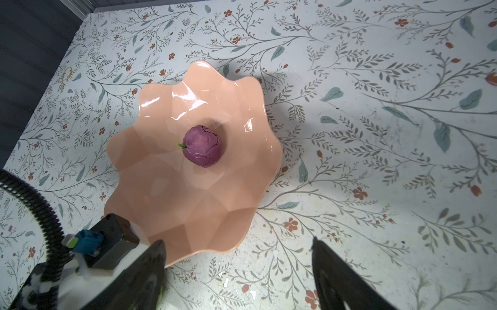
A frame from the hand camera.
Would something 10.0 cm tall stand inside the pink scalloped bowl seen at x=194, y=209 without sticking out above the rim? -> No.
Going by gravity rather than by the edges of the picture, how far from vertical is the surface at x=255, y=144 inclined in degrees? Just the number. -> 49
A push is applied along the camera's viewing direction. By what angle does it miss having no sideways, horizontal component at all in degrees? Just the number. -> 21
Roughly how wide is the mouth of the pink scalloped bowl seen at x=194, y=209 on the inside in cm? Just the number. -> 23.1
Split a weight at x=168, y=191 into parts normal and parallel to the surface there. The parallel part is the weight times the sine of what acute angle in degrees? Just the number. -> 24
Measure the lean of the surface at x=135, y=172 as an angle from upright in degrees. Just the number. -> 50
